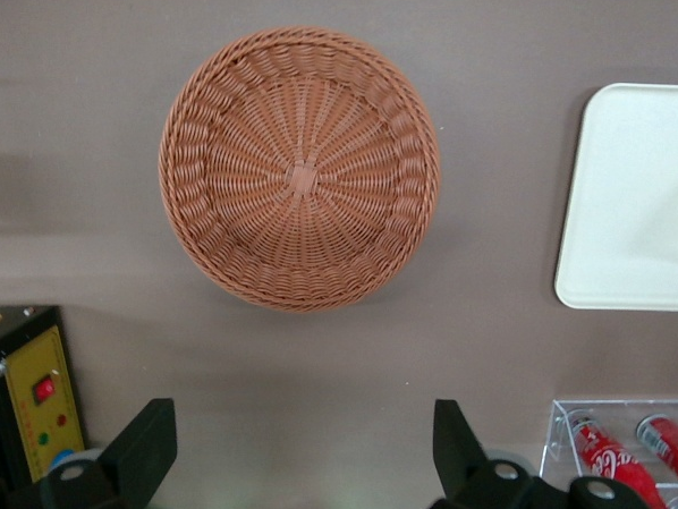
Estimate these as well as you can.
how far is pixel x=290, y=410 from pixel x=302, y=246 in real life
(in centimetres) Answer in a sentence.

Pixel x=302, y=246 and pixel x=290, y=410 are 23.6 centimetres apart.

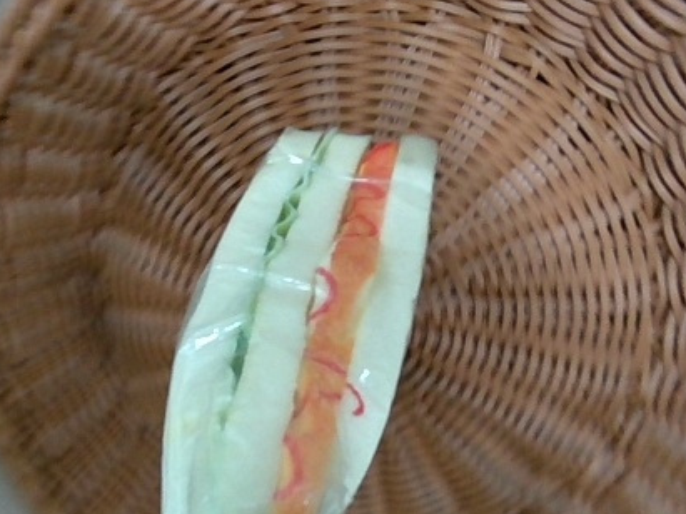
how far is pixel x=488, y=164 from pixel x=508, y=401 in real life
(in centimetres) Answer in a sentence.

Pixel x=508, y=401 and pixel x=488, y=164 are 9.0 centimetres apart.

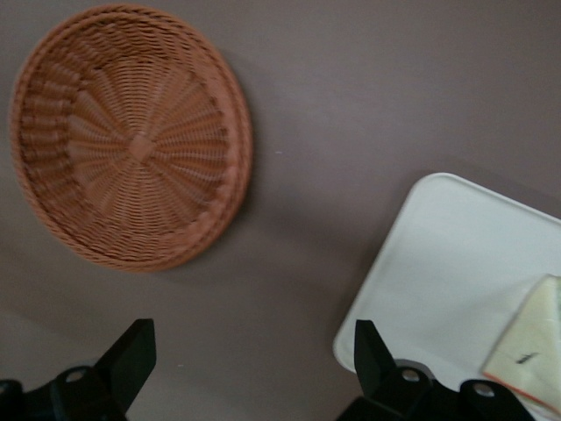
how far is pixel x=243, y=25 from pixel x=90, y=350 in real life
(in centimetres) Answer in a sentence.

Pixel x=90, y=350 and pixel x=243, y=25 are 49.5 centimetres apart.

